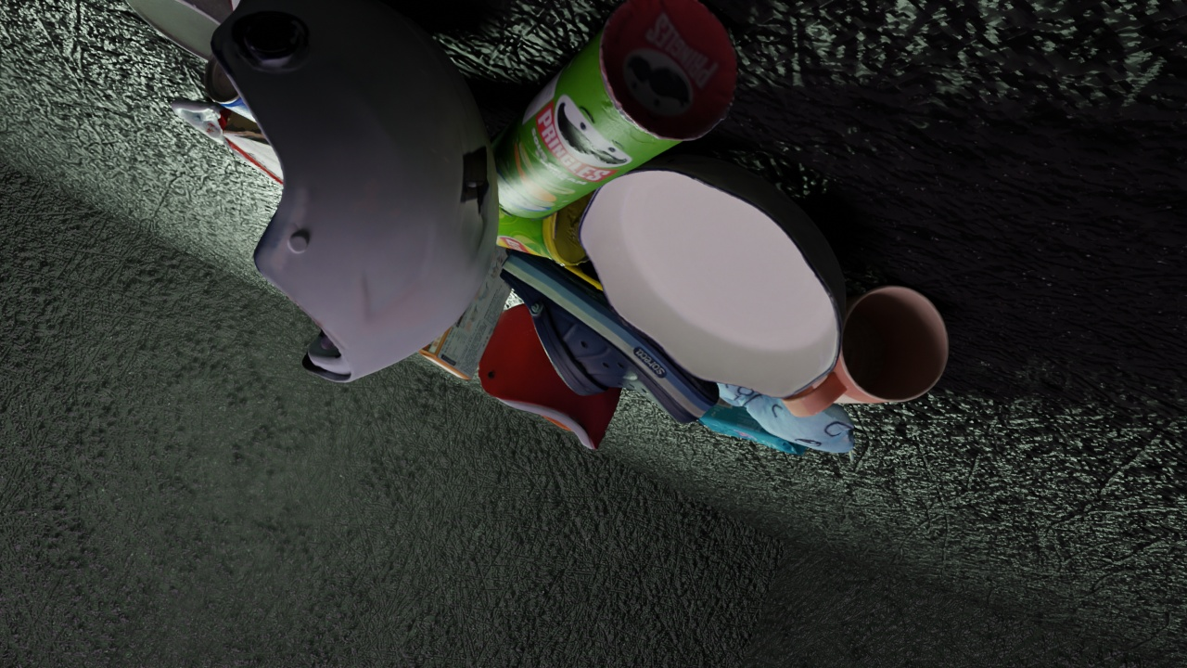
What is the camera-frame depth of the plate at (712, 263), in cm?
59.5
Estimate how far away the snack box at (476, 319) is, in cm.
92.2
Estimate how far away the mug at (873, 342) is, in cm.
64.3
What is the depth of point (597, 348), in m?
0.723
